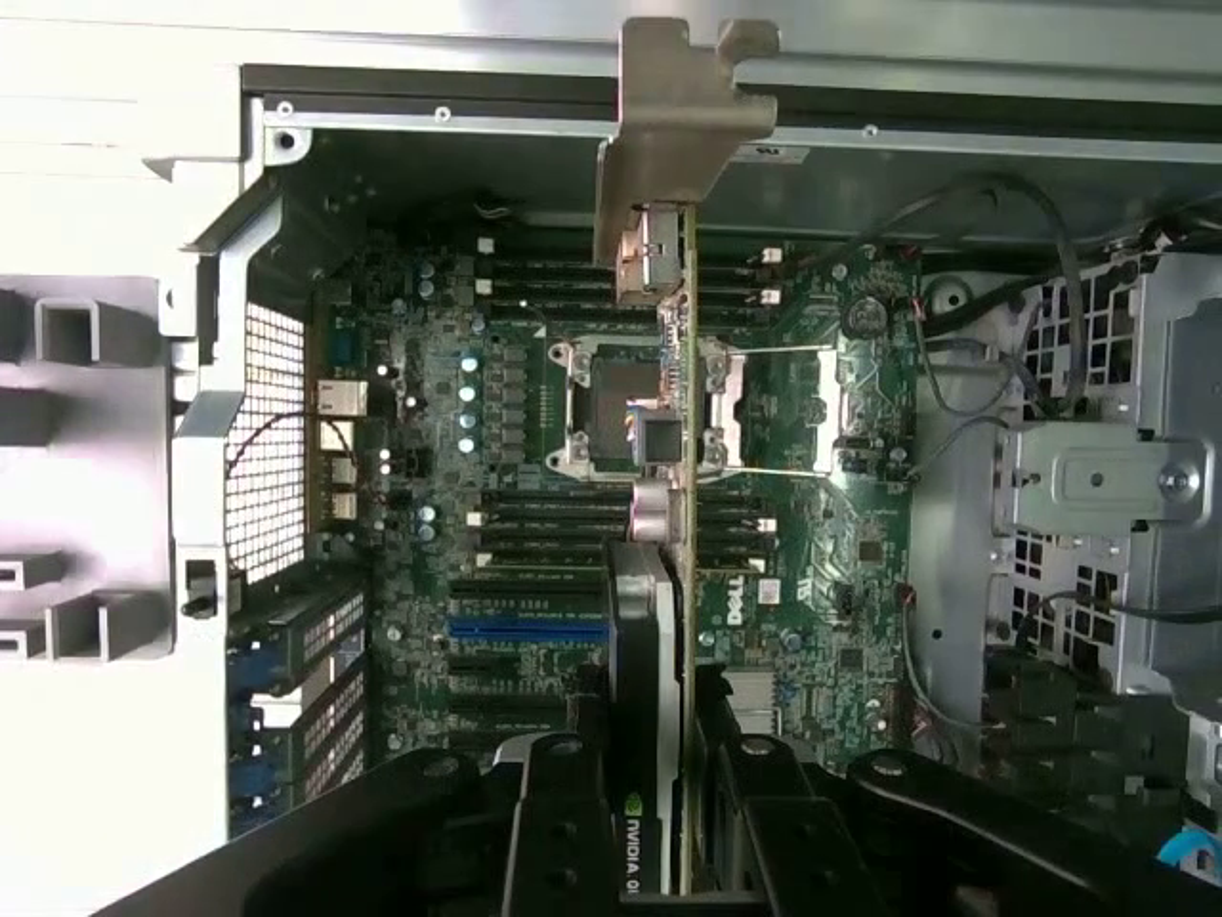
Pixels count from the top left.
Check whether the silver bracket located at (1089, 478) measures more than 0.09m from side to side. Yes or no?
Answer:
no
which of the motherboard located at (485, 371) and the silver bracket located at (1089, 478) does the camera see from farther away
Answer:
the motherboard
